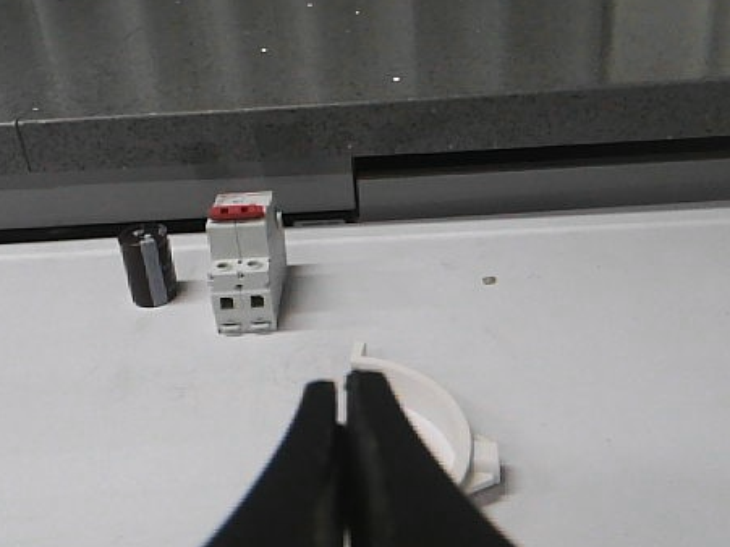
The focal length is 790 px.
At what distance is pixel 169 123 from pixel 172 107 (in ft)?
0.049

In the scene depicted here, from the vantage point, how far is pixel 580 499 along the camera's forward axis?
1.138ft

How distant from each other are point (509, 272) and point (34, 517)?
30.0 centimetres

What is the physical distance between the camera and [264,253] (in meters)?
0.459

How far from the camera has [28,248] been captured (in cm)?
58.2

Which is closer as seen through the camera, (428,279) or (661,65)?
(428,279)

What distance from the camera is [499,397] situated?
0.406 metres

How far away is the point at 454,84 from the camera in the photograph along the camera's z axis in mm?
546

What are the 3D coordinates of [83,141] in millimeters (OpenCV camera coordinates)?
(-198, -93, 551)

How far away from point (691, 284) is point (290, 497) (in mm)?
451

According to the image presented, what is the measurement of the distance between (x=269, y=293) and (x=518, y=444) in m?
0.162

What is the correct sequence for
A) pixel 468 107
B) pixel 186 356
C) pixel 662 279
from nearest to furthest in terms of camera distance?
pixel 186 356
pixel 662 279
pixel 468 107

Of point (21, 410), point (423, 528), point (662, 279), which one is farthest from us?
point (662, 279)

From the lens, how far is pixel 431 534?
2.98 inches

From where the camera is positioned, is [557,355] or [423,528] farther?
[557,355]

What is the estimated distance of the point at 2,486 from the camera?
1.225 ft

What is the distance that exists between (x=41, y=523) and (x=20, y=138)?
0.301 metres

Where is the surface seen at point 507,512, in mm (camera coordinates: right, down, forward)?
(59, 99, 344)

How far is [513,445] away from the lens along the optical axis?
37.7 cm

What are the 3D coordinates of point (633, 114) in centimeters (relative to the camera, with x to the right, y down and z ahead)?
(17.5, -10.4, 52.3)

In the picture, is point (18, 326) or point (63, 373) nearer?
point (63, 373)

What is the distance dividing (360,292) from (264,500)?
41.8 cm

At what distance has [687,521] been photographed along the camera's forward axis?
1.094 ft
